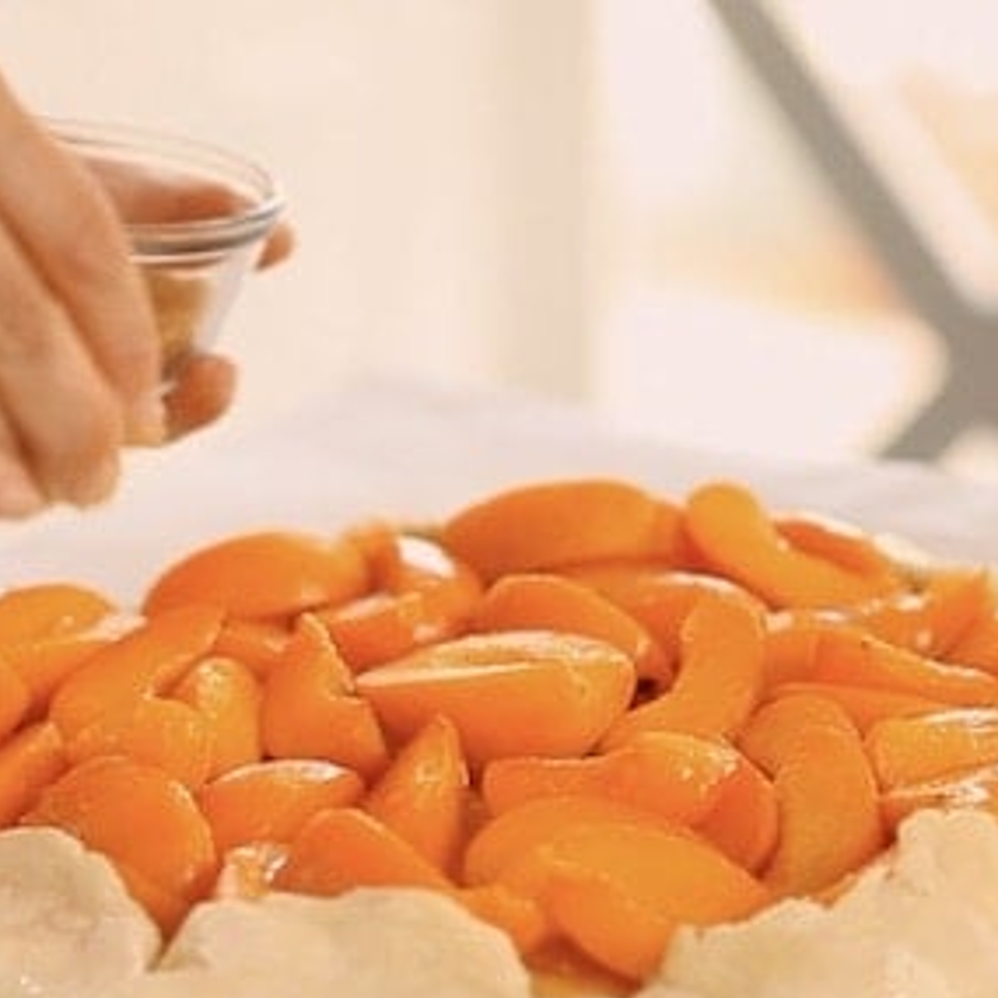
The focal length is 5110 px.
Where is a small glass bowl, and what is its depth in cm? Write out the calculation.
Position in the image: (180, 222)
Endpoints: (134, 127), (222, 327)
Apparent span = √((222 - 134)² + (327 - 127)²) = 219 px
Physical span ≈ 4.7 cm
Distance from the camera = focal length · physical span / apparent span = 5110 · 4.7 / 219 = 109.7 cm
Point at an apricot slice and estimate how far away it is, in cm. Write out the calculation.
Position in the image: (506, 691)
Endpoints: (362, 695), (635, 688)
Apparent span = √((635 - 362)² + (695 - 688)²) = 273 px
Physical span ≈ 5.8 cm
Distance from the camera = focal length · physical span / apparent span = 5110 · 5.8 / 273 = 108.6 cm
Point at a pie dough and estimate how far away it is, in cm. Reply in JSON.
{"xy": [467, 978], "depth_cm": 100.0}
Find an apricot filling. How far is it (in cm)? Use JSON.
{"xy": [513, 712], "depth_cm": 107.2}
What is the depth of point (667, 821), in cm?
103.8
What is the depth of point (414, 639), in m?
1.126
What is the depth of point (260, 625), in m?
1.146
